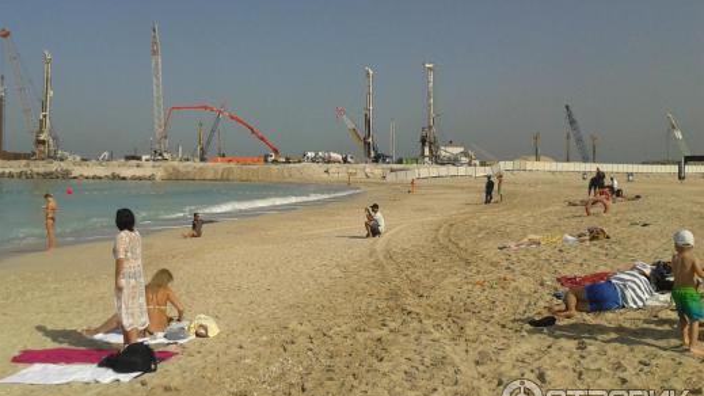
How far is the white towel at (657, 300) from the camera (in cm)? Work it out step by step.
Edge pixels: (645, 302), (672, 302)
True size ≈ 31.8 cm
Size in pixels = 672 - 645 = 27 px
Focal length ≈ 620 px
Depth = focal length · true size / size in pixels = 620 · 31.8 / 27 = 730.2 cm
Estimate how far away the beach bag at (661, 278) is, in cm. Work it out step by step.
Edge pixels: (661, 260), (661, 292)
True size ≈ 38.8 cm
Size in pixels = 292 - 260 = 32 px
Depth = focal length · true size / size in pixels = 620 · 38.8 / 32 = 751.8 cm
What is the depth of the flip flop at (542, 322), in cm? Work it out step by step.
Edge pixels: (528, 324), (557, 319)
True size ≈ 32.3 cm
Size in pixels = √((557 - 528)² + (324 - 319)²) = 29 px
Depth = focal length · true size / size in pixels = 620 · 32.3 / 29 = 690.6 cm
